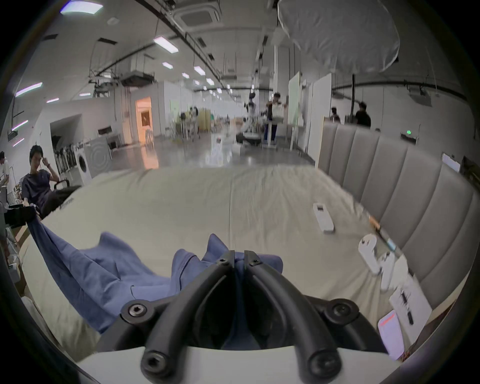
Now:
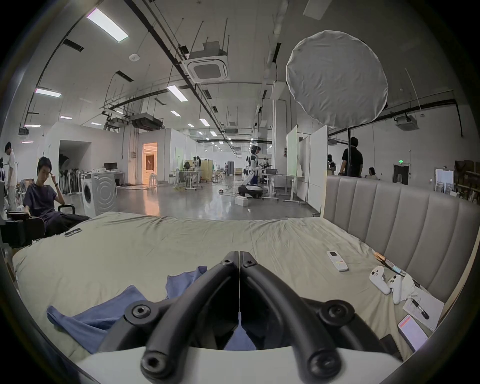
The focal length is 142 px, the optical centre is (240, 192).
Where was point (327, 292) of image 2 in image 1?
[304, 256]
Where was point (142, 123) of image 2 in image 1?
[132, 81]
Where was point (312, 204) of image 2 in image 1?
[312, 155]
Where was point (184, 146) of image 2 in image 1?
[179, 98]
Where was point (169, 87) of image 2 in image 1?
[156, 40]
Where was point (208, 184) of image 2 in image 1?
[207, 133]
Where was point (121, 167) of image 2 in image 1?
[116, 129]
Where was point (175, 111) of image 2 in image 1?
[166, 63]
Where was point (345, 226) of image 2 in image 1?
[339, 179]
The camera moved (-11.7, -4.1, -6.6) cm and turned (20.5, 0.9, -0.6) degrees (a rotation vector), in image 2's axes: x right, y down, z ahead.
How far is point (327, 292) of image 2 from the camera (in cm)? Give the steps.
In image 1: (304, 256)
Lens distortion: too large to triangulate
Estimated depth ≈ 32.6 cm
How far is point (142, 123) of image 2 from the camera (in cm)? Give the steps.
In image 1: (132, 81)
Lens distortion: too large to triangulate
Estimated depth ≈ 527.6 cm
